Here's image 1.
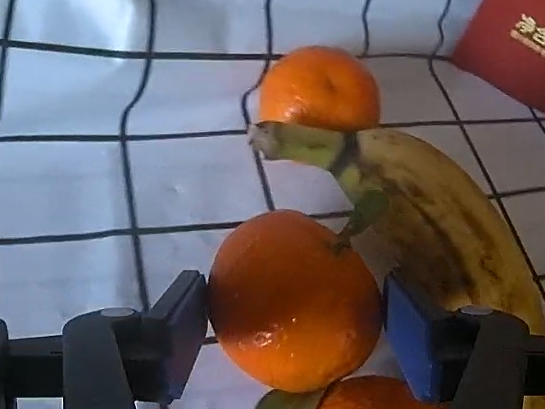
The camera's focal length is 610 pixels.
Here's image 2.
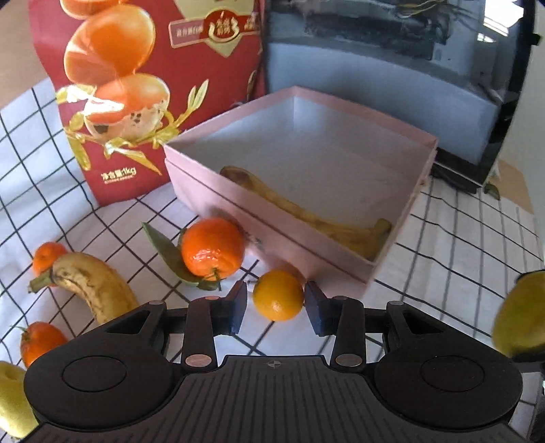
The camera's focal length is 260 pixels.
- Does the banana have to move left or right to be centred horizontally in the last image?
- right
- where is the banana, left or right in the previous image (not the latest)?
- right
